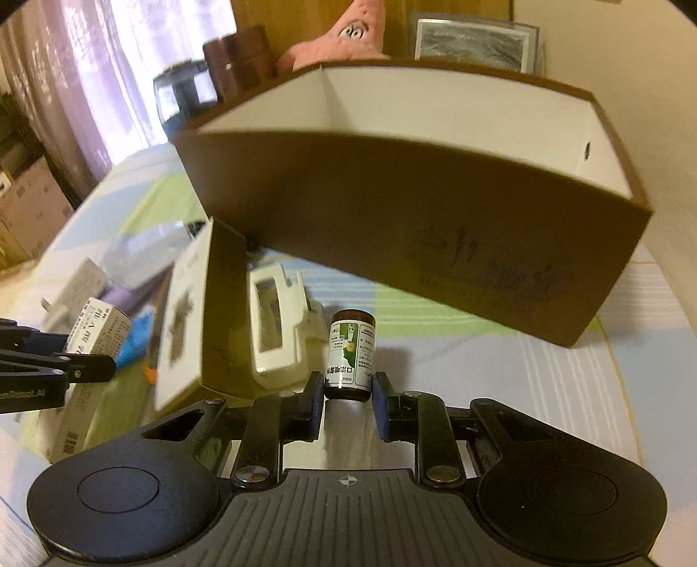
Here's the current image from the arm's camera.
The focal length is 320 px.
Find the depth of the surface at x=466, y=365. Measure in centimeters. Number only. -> 19.3
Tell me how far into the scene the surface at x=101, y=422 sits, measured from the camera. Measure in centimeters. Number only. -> 19.3
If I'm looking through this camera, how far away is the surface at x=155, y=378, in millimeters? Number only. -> 193
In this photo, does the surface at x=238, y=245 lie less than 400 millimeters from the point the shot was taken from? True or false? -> true
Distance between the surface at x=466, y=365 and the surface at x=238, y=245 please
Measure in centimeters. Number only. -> 18.5
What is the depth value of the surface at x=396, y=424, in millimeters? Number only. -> 91
